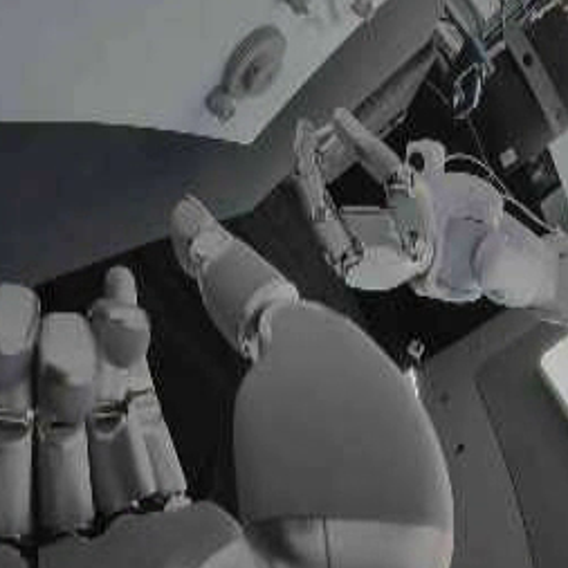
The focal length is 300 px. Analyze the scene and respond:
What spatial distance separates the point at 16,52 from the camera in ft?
0.260

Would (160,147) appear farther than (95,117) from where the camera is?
Yes

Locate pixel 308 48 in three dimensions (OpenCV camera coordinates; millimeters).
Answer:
(36, -193, 290)

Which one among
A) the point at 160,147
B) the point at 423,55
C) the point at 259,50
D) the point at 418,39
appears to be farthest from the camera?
the point at 423,55

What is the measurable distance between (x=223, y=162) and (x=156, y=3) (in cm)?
27.9

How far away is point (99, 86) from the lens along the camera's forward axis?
13.5 cm

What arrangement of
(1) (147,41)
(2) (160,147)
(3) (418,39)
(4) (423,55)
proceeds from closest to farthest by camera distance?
(1) (147,41) → (2) (160,147) → (3) (418,39) → (4) (423,55)

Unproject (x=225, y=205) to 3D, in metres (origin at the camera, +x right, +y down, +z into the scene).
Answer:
(-0.112, -0.127, 0.597)

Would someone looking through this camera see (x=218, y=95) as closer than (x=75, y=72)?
No

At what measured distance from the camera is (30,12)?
0.073m

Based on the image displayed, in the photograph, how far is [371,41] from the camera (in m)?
0.407

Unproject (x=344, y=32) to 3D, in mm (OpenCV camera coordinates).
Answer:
(82, -227, 315)

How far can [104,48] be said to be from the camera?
0.389 feet

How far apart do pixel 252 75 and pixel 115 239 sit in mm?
221

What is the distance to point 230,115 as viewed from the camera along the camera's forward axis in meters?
0.237

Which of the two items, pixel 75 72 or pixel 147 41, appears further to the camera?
pixel 147 41

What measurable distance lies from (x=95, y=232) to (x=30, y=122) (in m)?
0.169

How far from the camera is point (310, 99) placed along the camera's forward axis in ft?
1.458

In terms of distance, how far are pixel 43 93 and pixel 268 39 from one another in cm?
15.9

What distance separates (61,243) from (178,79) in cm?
16.2

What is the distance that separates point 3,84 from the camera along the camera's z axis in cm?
8.3

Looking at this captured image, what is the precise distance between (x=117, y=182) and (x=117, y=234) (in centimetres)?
9.7

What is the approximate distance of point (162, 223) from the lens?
16.26 inches
